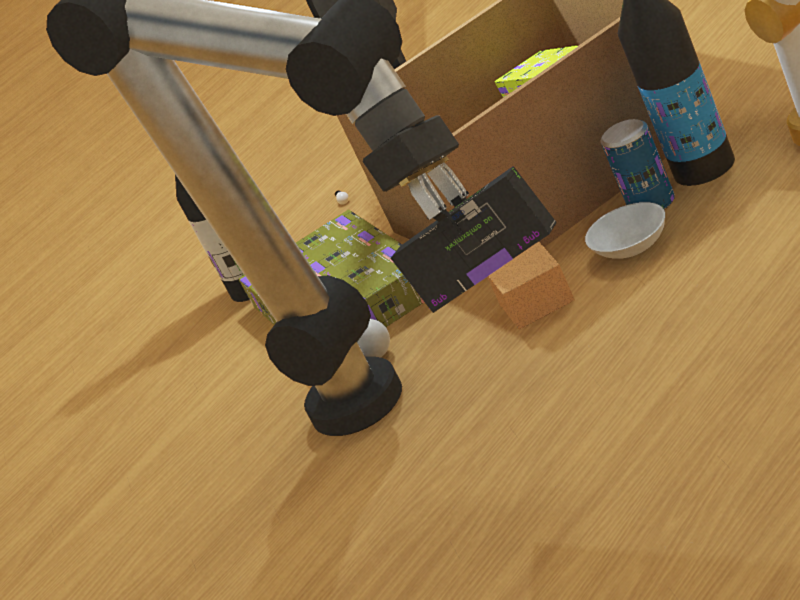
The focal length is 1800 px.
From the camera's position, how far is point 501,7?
2.707m

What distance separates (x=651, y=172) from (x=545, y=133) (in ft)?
0.508

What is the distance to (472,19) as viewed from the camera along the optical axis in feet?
8.825

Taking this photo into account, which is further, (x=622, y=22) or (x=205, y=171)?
(x=622, y=22)

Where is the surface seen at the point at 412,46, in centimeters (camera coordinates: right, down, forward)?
(2.3, -46.8, 331.6)

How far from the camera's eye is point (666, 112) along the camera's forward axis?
94.85 inches

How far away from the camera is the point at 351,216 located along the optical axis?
2697mm

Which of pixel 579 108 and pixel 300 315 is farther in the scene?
pixel 579 108

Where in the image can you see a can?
(637, 164)

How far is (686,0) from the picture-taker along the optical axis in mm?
2982

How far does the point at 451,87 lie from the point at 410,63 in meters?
0.082

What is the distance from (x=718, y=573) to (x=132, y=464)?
957 millimetres

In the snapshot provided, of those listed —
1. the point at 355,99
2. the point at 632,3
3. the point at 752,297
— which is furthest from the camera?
the point at 632,3

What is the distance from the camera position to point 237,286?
107.20 inches

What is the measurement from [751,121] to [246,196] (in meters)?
0.787

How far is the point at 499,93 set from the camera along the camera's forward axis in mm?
2744

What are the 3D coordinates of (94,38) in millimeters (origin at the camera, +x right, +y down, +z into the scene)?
(-351, -300, 2063)

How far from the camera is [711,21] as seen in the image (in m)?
2.876
